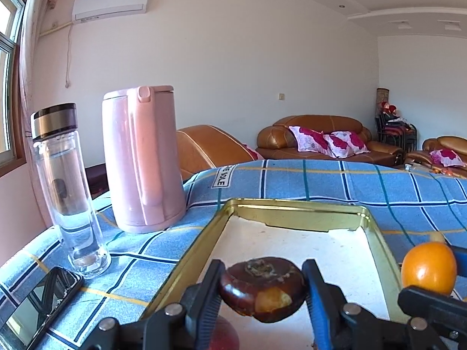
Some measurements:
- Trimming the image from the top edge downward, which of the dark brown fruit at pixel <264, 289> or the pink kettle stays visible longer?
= the dark brown fruit
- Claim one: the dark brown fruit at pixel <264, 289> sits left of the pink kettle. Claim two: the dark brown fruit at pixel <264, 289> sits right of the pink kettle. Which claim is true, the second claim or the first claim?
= the second claim
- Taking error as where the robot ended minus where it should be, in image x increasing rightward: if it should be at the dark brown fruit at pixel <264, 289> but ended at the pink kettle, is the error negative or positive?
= negative
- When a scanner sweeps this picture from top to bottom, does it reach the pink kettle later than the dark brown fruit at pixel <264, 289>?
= no
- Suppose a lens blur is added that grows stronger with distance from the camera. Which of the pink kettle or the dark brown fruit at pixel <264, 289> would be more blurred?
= the pink kettle
